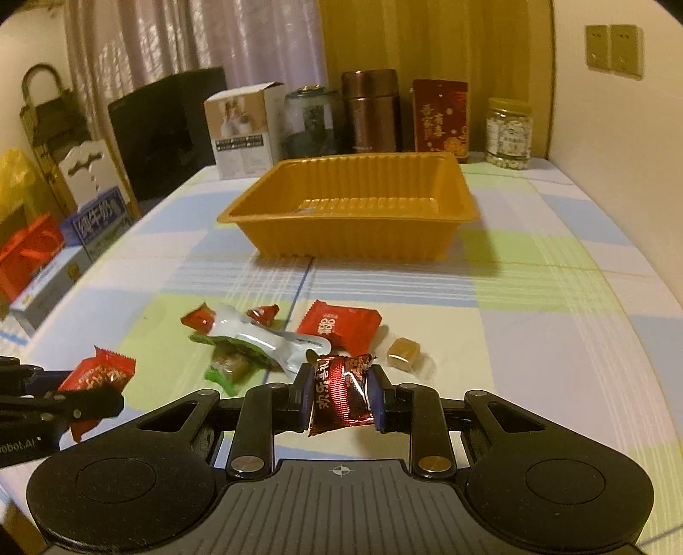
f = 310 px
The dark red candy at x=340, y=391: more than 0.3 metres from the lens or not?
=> No.
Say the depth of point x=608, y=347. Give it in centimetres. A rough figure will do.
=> 21 centimetres.
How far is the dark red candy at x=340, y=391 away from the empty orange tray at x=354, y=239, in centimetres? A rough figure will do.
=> 22 centimetres.
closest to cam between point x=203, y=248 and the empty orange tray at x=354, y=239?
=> The empty orange tray at x=354, y=239.
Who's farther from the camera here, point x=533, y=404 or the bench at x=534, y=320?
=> The bench at x=534, y=320.
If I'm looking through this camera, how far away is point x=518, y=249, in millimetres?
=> 335 millimetres.
